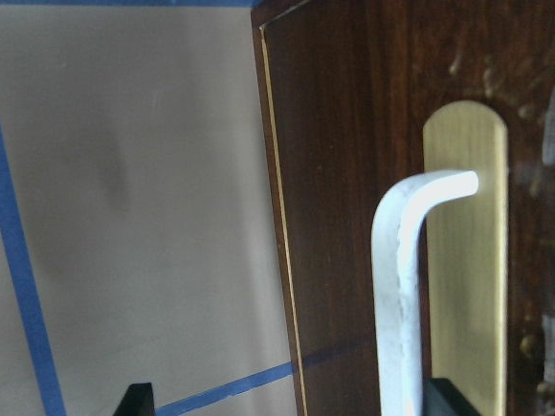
- Which way must you shift to be aligned with the cream handle near (397, 316): left or right? Tell me briefly.
- Aligning the TCP with the cream handle near (397, 316) requires a shift to the right.
- Which way must you shift to be aligned with the brass plate near (464, 286): left or right? Tell me briefly.
- Aligning the TCP with the brass plate near (464, 286) requires a shift to the right.
- Which way must you shift to be aligned with the drawer near (344, 239): left or right? Tell me briefly.
- Aligning the TCP with the drawer near (344, 239) requires a shift to the right.
- In the approach direction, what's the distance between the fingertips and the drawer near (344, 239) in m? Tell me briefly.
- The gripper's remaining advance to be level with the drawer near (344, 239) is 0.062 meters.
